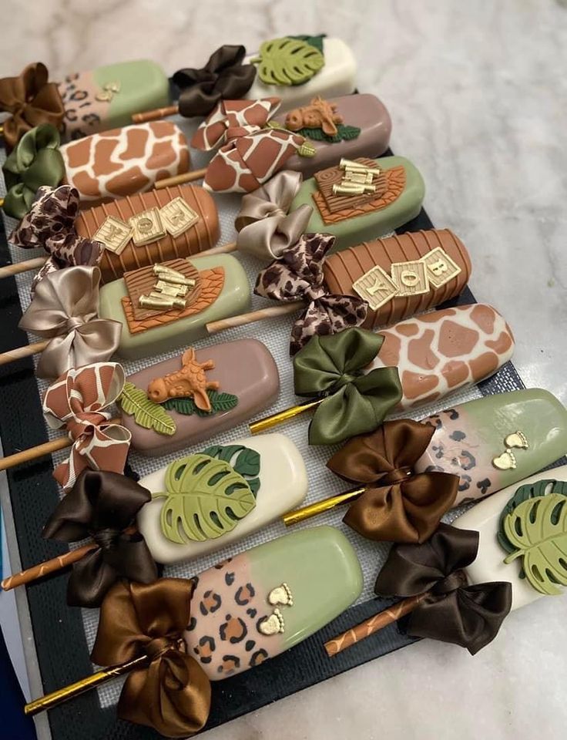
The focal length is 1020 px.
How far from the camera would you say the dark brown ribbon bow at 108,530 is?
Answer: approx. 50.3 cm
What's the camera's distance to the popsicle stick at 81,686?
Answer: approx. 48.7 cm
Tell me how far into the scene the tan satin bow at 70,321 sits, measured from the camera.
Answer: approx. 54.7 cm
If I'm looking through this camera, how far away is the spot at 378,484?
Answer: approx. 52.5 cm
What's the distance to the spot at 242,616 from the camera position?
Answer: approx. 48.5 cm
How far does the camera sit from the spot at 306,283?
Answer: approx. 56.0 cm
